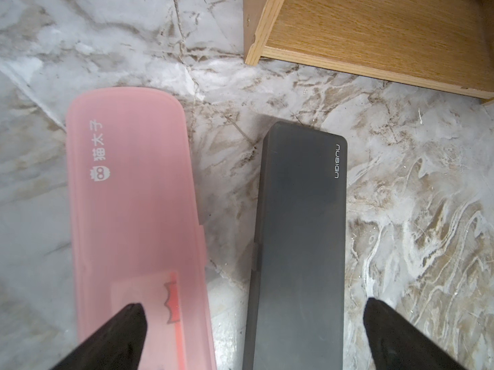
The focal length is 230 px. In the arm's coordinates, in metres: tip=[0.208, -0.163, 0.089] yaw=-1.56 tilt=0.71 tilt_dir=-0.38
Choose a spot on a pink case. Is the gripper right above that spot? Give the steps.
Pink case: at (134, 202)
Going straight down, the gripper lands at: (221, 275)
Error right in the picture ≈ -0.060 m
Error up in the picture ≈ 0.049 m
Picture right, in the arm's axes = (cos(yaw), sin(yaw)) = (cos(-1.56), sin(-1.56)) = (0.011, -1.000)
Picture up, in the arm's axes = (-sin(yaw), cos(yaw)) = (1.000, 0.011)
Move = error right · picture right + error up · picture up = -0.060 · (0.011, -1.000) + 0.049 · (1.000, 0.011) = (0.048, 0.061) m
New position = tip + move = (0.208, -0.163) + (0.048, 0.061) = (0.256, -0.102) m
Distance to move = √(0.048² + 0.061²) = 0.078 m
Lined up (within 0.02 m)? 0.078 ≥ 0.02, so no
